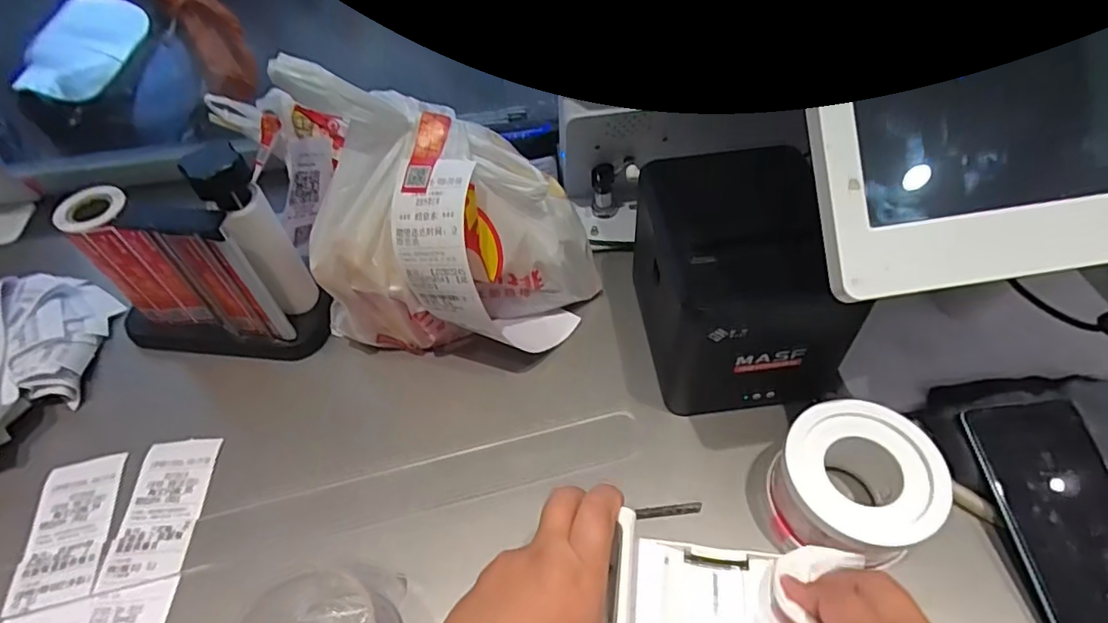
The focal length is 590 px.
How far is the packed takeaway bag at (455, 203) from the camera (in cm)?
44.2
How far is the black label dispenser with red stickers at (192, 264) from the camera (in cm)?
46.8
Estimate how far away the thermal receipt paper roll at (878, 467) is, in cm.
36.7
